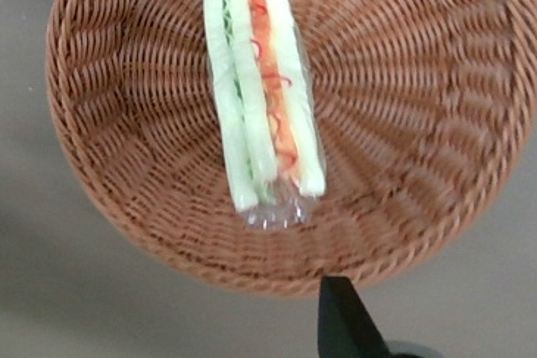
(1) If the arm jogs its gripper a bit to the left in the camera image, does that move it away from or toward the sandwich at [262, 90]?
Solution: away from
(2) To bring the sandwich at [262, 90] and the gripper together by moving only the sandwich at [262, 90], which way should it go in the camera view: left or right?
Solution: left
